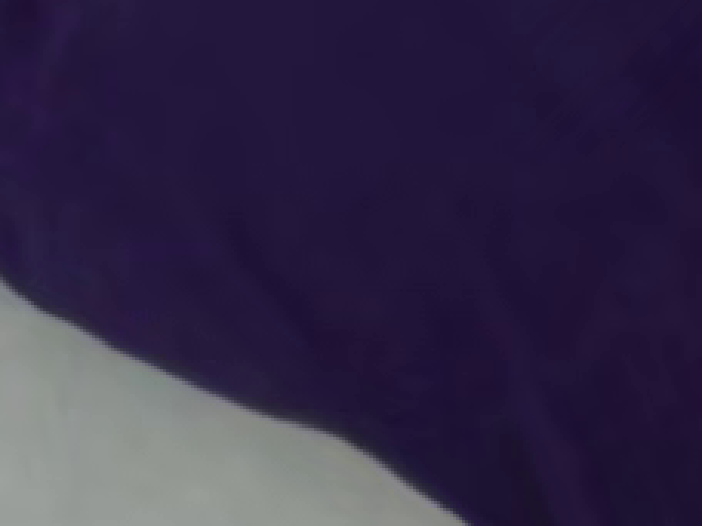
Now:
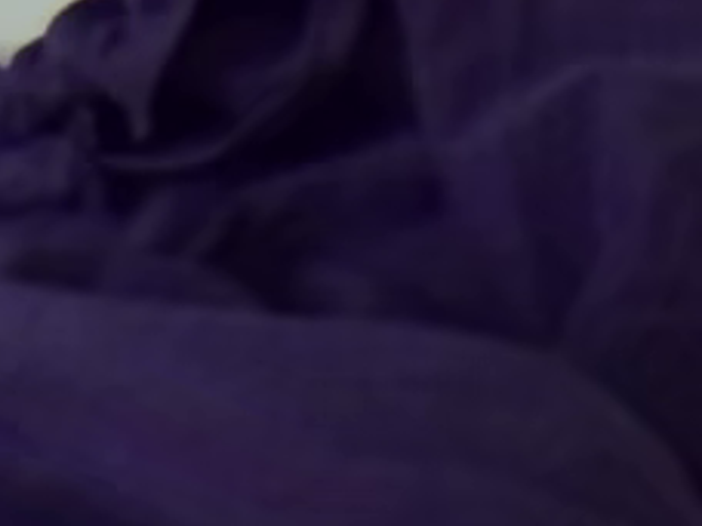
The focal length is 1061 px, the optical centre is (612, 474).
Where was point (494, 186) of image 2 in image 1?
out of view
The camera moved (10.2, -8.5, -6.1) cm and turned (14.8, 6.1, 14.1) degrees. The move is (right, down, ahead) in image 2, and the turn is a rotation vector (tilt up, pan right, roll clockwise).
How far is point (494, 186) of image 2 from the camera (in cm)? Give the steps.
In image 1: out of view, so can't triangulate
Depth ≈ 21.2 cm
